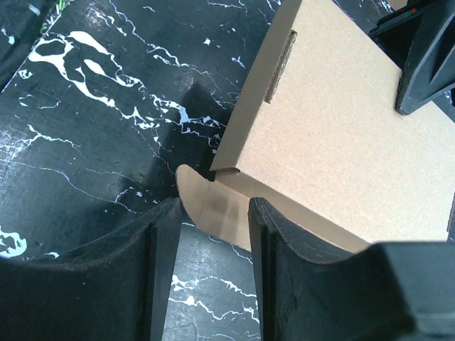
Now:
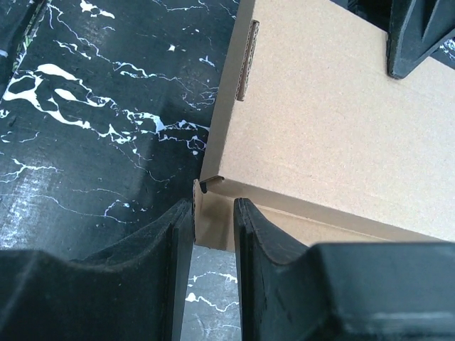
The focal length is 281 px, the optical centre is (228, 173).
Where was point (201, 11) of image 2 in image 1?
[240, 12]
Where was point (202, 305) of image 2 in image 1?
[199, 311]
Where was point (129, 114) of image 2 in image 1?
[155, 99]
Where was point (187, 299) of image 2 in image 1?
[185, 302]
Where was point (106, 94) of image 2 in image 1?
[136, 75]
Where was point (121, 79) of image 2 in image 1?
[153, 62]
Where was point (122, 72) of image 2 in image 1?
[155, 56]
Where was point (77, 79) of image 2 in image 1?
[109, 54]
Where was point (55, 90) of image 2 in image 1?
[85, 60]
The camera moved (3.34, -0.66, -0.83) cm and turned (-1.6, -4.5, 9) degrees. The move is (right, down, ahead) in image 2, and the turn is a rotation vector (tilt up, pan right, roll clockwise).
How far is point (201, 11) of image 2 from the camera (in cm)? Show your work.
Same point in image 1: (240, 12)
Lens distortion: small
With the camera's turn undone = (240, 12) rotated by (1.6, 4.5, -9) degrees = (236, -1)
Shift in x = 236 − 201 = 35 px
Pixels from centre = 236 − 228 = 8 px
Depth = (focal length × move right − pixels from centre × move ahead) / shift = (281 × 3.34 − 8 × (-0.83)) / 35 = (938.54 − (-6.64)) / 35 = 945.18 / 35 = 27.0 cm
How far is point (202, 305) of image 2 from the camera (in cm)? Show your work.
Same point in image 1: (199, 311)
Lens distortion: small
With the camera's turn undone = (199, 311) rotated by (1.6, 4.5, -9) degrees = (242, 302)
Shift in x = 242 − 202 = 40 px
Pixels from centre = 242 − 228 = 14 px
Depth = (focal length × move right − pixels from centre × move ahead) / shift = (281 × 3.34 − 14 × (-0.83)) / 40 = (938.54 − (-11.62)) / 40 = 950.16 / 40 = 23.8 cm
